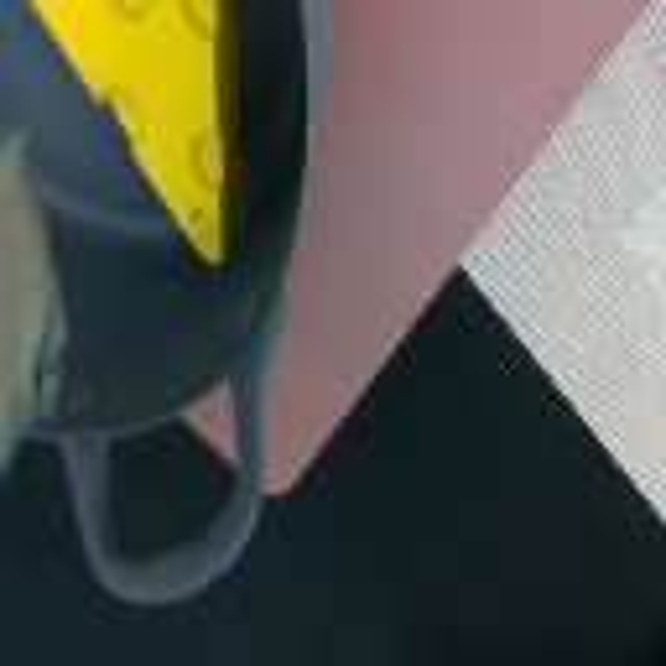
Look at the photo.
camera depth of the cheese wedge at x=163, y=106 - 149 millimeters
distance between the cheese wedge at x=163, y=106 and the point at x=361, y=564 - 197 millimeters
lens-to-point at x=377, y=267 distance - 185 millimeters
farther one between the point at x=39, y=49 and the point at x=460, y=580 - the point at x=460, y=580
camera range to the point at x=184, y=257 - 170 millimeters
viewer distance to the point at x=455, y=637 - 324 millimeters
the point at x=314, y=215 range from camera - 178 millimeters
